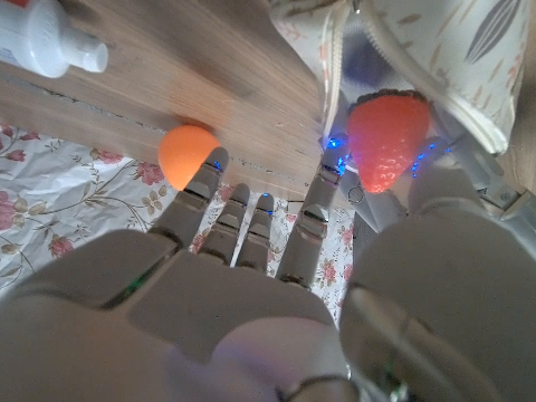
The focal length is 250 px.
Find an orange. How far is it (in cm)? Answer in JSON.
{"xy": [189, 143], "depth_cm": 26.8}
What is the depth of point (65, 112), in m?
0.306
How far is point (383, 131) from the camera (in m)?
0.118
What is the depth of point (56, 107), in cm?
29.5
